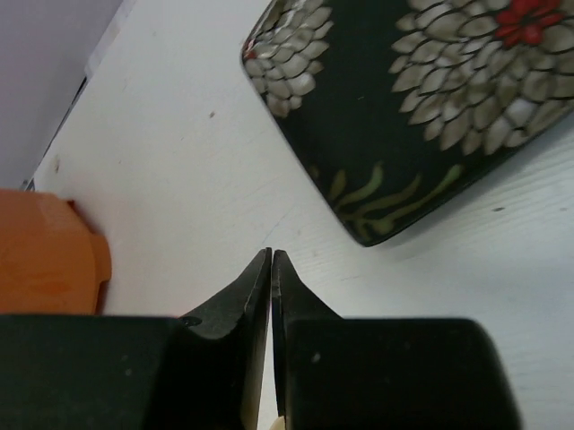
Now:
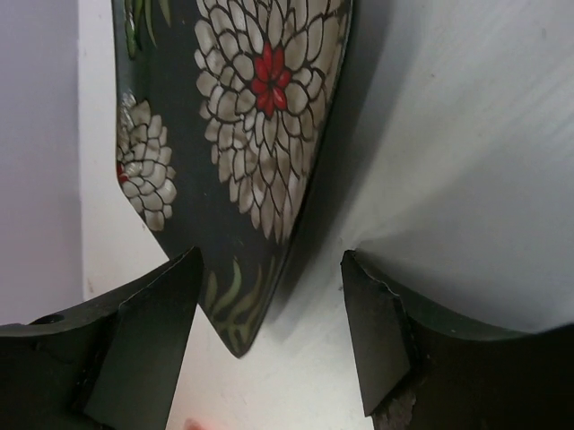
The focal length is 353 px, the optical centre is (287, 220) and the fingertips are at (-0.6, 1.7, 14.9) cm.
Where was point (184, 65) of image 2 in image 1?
out of view
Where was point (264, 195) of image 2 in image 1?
[459, 113]
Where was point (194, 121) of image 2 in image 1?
[382, 29]
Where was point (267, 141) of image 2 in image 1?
[491, 68]
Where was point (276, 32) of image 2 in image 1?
out of view
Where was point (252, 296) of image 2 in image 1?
[396, 199]
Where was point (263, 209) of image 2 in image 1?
[450, 124]
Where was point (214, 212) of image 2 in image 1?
[366, 117]
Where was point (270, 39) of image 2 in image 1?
out of view
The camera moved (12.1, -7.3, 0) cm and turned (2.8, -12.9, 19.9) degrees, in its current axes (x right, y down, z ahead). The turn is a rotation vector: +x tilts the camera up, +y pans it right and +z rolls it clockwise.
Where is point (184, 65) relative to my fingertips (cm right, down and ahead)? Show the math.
Same point in image 1: out of view, so can't triangulate
Estimated depth ≈ 20.3 cm
Right of the camera = (x - centre x) · depth / focal length = (184 - 287) · 20.3 / 353 = -5.9 cm
Down from the camera = (y - centre y) · depth / focal length = (65 - 220) · 20.3 / 353 = -8.9 cm
Offset = (right, down, depth) - fingertips = (-5.9, -8.9, 20.3) - (-0.6, 1.7, 14.9) = (-5.3, -10.6, 5.4) cm
Would closing now pinch that exact spot? no
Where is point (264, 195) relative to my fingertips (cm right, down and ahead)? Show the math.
Same point in image 1: (459, 113)
Lens distortion: small
Without the rotation = (459, 113) rotated by (-2.8, 12.9, -19.9) degrees = (512, 46)
Disparity in x = 512 - 264 = 248 px
Pixels from centre = 512 - 287 = 225 px
Depth = (focal length · move right - pixels from centre · move ahead) / disparity = (353 · 12.1 - 225 · 0) / 248 = (4271.3 - 0) / 248 = 4271.3 / 248 = 17.2 cm
Right of the camera = (x - centre x) · depth / focal length = (264 - 287) · 17.2 / 353 = -1.1 cm
Down from the camera = (y - centre y) · depth / focal length = (195 - 220) · 17.2 / 353 = -1.2 cm
Offset = (right, down, depth) - fingertips = (-1.1, -1.2, 17.2) - (-0.6, 1.7, 14.9) = (-0.5, -2.9, 2.3) cm
Would closing now pinch that exact spot? no
